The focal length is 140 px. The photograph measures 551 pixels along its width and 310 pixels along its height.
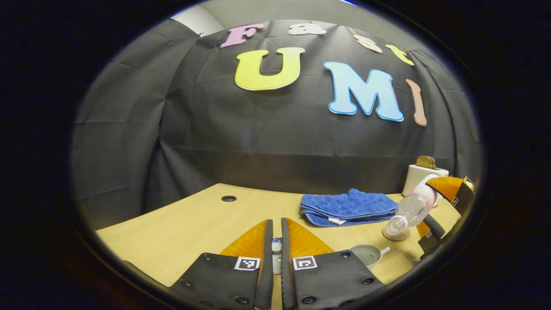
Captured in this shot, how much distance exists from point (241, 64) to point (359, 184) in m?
0.827

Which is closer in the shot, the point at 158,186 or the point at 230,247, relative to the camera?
the point at 230,247

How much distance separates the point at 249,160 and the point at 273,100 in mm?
289

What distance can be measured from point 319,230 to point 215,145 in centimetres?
52.4

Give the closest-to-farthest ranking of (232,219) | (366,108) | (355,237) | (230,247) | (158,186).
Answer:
(230,247), (355,237), (232,219), (366,108), (158,186)

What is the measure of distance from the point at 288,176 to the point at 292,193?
84 mm

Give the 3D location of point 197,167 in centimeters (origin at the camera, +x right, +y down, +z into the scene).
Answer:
(-37.2, 5.7, 58.5)

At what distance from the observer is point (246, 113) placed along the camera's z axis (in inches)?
20.81

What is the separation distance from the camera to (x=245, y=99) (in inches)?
20.66

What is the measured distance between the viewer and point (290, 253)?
0.073 m

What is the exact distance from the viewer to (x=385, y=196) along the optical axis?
0.361 meters

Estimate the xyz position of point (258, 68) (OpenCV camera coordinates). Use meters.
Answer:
(-0.074, -0.463, 0.510)

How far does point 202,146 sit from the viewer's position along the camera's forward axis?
0.560 meters

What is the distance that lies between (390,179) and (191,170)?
3.073 feet

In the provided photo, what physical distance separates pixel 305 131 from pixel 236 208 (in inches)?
15.40

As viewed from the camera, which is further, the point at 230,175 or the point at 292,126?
the point at 230,175

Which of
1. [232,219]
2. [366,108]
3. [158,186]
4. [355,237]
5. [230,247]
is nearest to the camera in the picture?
[230,247]

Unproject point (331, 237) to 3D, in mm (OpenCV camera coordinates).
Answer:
(132, 211, 251)

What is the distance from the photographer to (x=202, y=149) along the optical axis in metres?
0.563

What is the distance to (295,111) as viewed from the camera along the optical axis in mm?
504

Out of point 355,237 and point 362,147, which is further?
point 362,147

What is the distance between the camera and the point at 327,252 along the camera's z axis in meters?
0.070

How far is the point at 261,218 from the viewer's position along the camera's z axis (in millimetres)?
335
